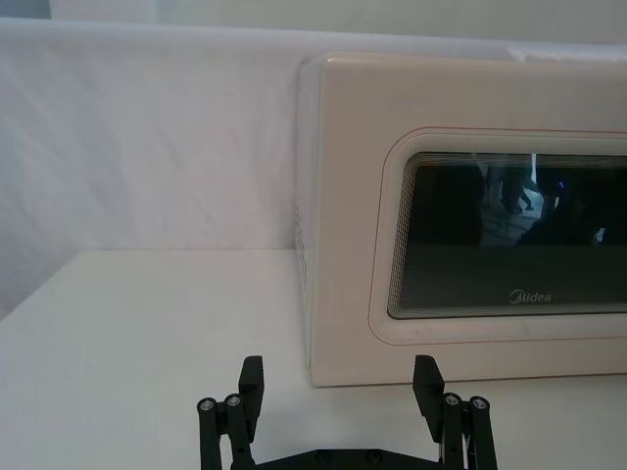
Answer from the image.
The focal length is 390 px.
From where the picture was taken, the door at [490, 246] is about 27cm away.
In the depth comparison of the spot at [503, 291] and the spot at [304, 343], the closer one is the spot at [503, 291].
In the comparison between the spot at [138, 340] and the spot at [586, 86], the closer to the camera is the spot at [586, 86].
